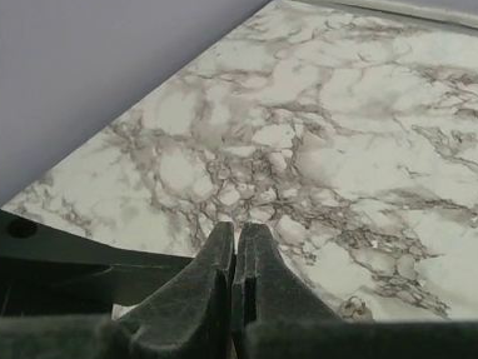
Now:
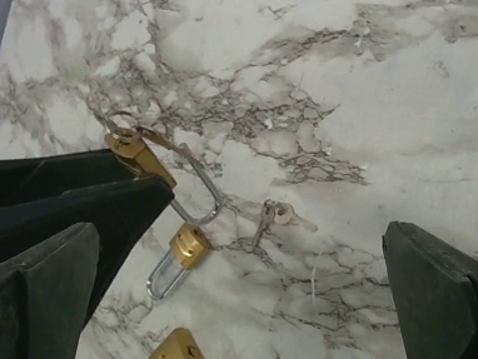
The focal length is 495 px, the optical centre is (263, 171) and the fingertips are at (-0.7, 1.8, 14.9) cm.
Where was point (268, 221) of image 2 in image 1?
[346, 314]
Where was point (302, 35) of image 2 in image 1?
[428, 196]
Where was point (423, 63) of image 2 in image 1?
out of view
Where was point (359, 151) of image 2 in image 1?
[450, 294]
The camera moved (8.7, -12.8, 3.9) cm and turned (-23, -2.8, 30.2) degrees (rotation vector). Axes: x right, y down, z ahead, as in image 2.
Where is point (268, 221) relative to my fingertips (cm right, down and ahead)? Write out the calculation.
Same point in image 1: (346, 314)
Lens distortion: small
With the camera's turn undone = (346, 314) rotated by (23, 2.8, -30.2) degrees = (378, 53)
Shift in y = 53 - 221 = -168 px
Pixels from centre = 53 - 171 = -118 px
Depth = (focal length × move down - pixels from centre × move ahead) / shift = (495 × (-12.8) - (-118) × 3.9) / (-168) = (-6336 - (-460.2)) / (-168) = -5875.8 / (-168) = 35.0 cm
Right of the camera = (x - centre x) × depth / focal length = (268 - 263) × 35.0 / 495 = 0.4 cm
Down from the camera = (y - centre y) × depth / focal length = (221 - 171) × 35.0 / 495 = 3.5 cm
Offset = (right, down, depth) - fingertips = (0.4, 3.5, 35.0) - (-0.7, 1.8, 14.9) = (1.1, 1.7, 20.1) cm
Between the fingers? no
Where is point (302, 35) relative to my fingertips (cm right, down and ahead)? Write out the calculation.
Same point in image 1: (428, 196)
Lens distortion: small
With the camera's turn undone = (428, 196) rotated by (23, 2.8, -30.2) degrees = (406, -110)
Shift in y = -110 - 35 = -145 px
Pixels from centre = -110 - 171 = -281 px
Depth = (focal length × move down - pixels from centre × move ahead) / shift = (495 × (-12.8) - (-281) × 3.9) / (-145) = (-6336 - (-1095.9)) / (-145) = -5240.1 / (-145) = 36.1 cm
Right of the camera = (x - centre x) × depth / focal length = (302 - 263) × 36.1 / 495 = 2.8 cm
Down from the camera = (y - centre y) × depth / focal length = (35 - 171) × 36.1 / 495 = -9.9 cm
Offset = (right, down, depth) - fingertips = (2.8, -9.9, 36.1) - (-0.7, 1.8, 14.9) = (3.5, -11.7, 21.2) cm
Between the fingers? no
